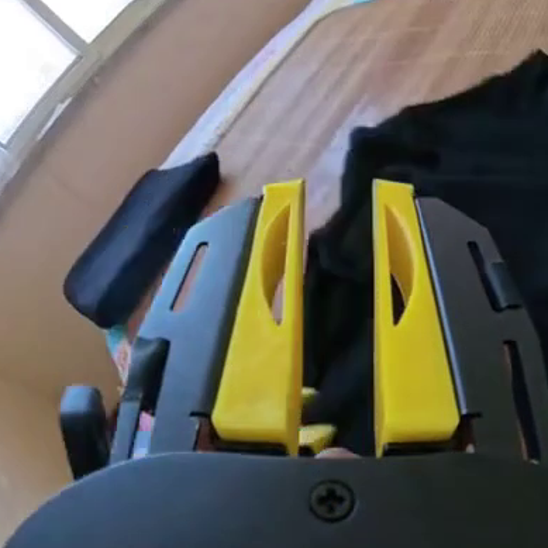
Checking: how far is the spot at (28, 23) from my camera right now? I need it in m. Depth: 1.252 meters.
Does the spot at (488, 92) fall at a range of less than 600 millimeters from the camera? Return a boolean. True
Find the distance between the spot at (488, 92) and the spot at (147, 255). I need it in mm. Best guess: 662 millimeters.
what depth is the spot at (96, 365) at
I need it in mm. 1719 millimeters.
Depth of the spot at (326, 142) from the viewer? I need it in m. Maybe 0.627 meters.
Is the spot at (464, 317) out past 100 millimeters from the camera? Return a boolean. False
